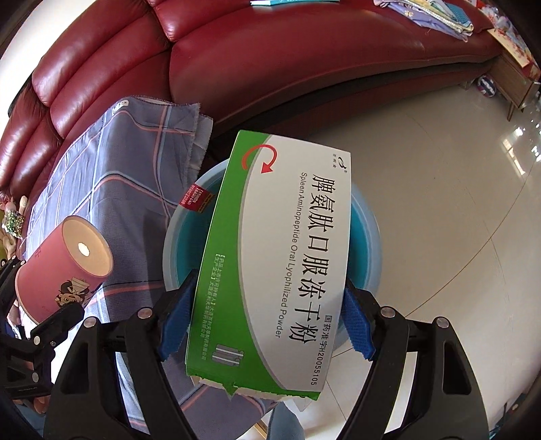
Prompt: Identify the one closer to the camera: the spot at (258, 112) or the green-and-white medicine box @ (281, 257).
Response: The green-and-white medicine box @ (281, 257)

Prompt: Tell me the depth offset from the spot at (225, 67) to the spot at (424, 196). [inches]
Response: 8.0 inches

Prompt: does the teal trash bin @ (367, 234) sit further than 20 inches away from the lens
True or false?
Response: False

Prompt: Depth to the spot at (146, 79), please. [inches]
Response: 18.0 inches

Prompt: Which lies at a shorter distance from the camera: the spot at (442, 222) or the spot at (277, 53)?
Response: The spot at (277, 53)

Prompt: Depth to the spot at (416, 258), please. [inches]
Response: 20.3 inches

